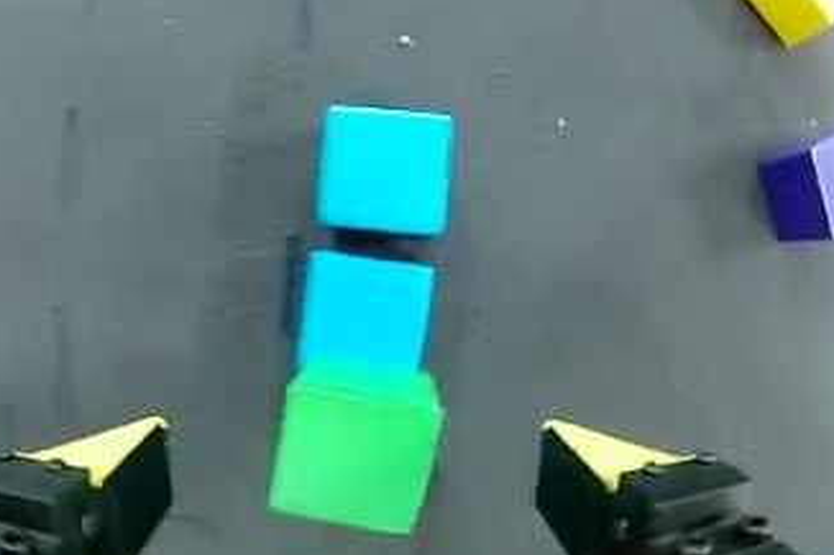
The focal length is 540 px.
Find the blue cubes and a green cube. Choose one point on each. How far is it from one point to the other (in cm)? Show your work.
Blue cubes: pixel (385, 167), depth: about 12.9 cm
Green cube: pixel (359, 446), depth: about 10.1 cm
Difference in the image plane: about 5.8 cm
Depth difference = 12.9 - 10.1 = 2.8 cm
Straight-line distance = sqrt(difference in the image plane^2 + depth difference^2) = sqrt(5.8^2 + 2.8^2) = 6.4 cm
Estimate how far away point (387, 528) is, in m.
0.100
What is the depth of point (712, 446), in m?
0.146
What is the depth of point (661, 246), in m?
0.151
